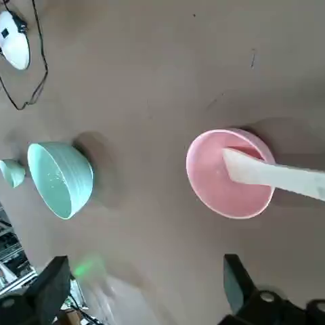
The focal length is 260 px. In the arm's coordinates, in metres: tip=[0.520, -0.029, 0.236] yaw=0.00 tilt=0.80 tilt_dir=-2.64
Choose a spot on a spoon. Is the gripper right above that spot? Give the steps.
Spoon: pixel (304, 184)
Spot straight below the gripper: (291, 141)
Offset right in the picture ≈ 0.041 m
Offset up in the picture ≈ -0.006 m
Picture right, in the arm's axes = (cos(yaw), sin(yaw)) = (cos(0.00), sin(0.00)) = (1.000, 0.000)
Picture up, in the arm's axes = (-sin(yaw), cos(yaw)) = (0.000, 1.000)
Move = offset right × picture right + offset up × picture up = 0.041 × (1.000, 0.000) + (-0.006) × (0.000, 1.000) = (0.041, -0.006) m
Goal = tip + move = (0.520, -0.029) + (0.041, -0.006) = (0.561, -0.035) m
Distance to move = √(0.041² + (-0.006)²) = 0.041 m
Lined up (within 0.02 m)? 0.041 ≥ 0.02, so no
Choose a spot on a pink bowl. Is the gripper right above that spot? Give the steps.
Pink bowl: pixel (213, 177)
Spot straight below the gripper: (291, 141)
Offset right in the picture ≈ -0.086 m
Offset up in the picture ≈ -0.071 m
Picture right, in the arm's axes = (cos(yaw), sin(yaw)) = (cos(0.00), sin(0.00)) = (1.000, 0.000)
Picture up, in the arm's axes = (-sin(yaw), cos(yaw)) = (0.000, 1.000)
Move = offset right × picture right + offset up × picture up = -0.086 × (1.000, 0.000) + (-0.071) × (0.000, 1.000) = (-0.086, -0.071) m
Goal = tip + move = (0.520, -0.029) + (-0.086, -0.071) = (0.434, -0.100) m
Distance to move = √((-0.086)² + (-0.071)²) = 0.112 m
Lined up (within 0.02 m)? 0.112 ≥ 0.02, so no
